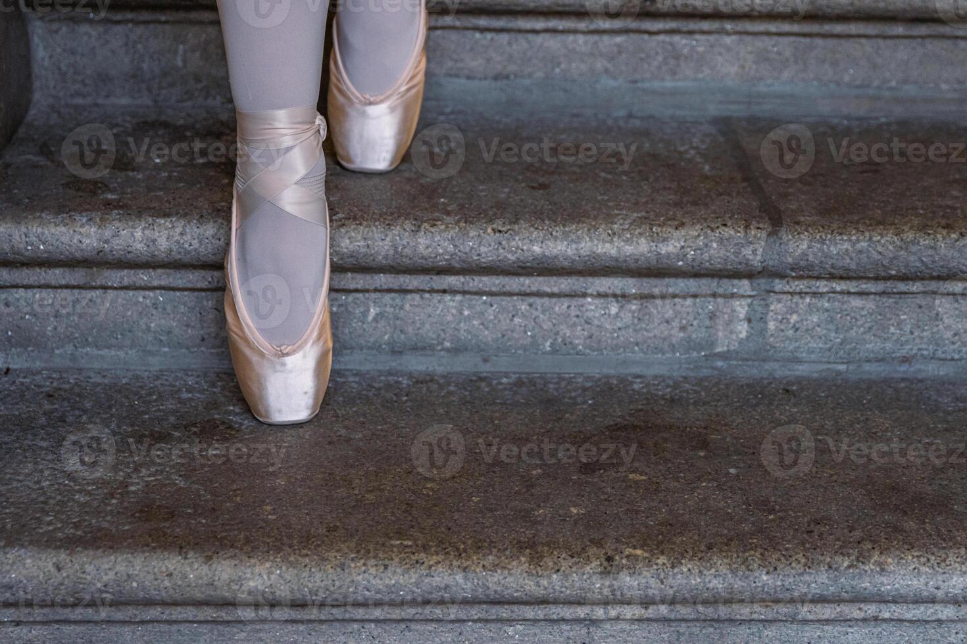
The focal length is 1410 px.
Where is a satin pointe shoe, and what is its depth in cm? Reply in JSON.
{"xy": [279, 187], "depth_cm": 99.7}
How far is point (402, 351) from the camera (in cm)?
111.4
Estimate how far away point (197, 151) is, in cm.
117.6
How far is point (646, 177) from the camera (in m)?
1.158
